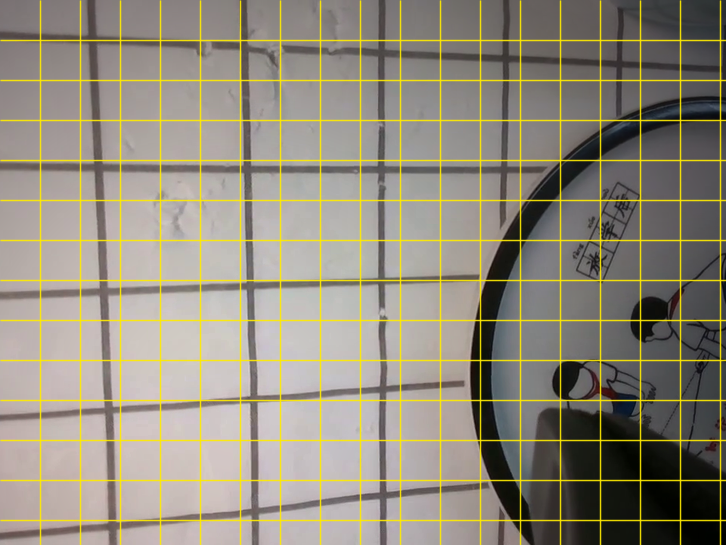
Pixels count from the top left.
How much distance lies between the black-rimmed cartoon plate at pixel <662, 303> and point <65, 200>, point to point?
I'd say 0.219m.
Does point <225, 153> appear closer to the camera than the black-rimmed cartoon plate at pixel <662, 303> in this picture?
Yes
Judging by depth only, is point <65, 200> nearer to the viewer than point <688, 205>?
Yes
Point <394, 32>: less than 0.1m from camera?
No
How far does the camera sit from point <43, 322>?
I'd say 0.212m.
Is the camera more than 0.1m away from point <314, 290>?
Yes
